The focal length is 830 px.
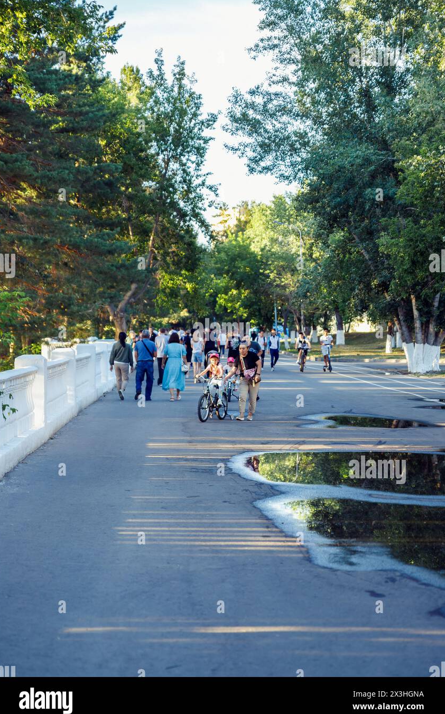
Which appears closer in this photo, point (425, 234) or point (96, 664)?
point (96, 664)

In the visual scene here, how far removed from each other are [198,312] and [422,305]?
3612cm

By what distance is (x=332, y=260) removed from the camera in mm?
39602

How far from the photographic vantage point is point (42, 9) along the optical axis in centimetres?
1604

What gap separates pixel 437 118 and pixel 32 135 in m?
14.6

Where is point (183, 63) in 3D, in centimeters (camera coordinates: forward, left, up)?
(5325, 249, 1880)

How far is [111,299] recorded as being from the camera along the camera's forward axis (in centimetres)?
4431

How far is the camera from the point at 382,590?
554 centimetres

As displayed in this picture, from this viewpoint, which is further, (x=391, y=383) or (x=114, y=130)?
(x=114, y=130)

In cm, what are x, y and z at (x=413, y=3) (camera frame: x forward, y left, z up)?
(3567, -820, 1518)

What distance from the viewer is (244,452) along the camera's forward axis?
485 inches

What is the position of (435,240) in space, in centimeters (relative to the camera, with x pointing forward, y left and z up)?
(3009, -770, 421)

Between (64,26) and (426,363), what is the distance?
2405 cm

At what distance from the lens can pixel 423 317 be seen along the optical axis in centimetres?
3623

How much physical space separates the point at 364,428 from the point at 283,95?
2853 centimetres

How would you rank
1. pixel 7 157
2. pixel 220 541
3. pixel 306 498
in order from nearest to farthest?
pixel 220 541
pixel 306 498
pixel 7 157

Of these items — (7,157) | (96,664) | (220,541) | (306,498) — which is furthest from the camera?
(7,157)

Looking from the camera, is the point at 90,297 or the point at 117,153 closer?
the point at 90,297

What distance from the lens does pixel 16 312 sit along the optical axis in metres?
12.6

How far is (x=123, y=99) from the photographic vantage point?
54.6m

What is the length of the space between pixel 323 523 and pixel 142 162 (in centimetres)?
4589

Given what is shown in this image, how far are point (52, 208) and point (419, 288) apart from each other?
51.2ft

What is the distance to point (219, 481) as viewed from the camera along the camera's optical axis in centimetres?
987
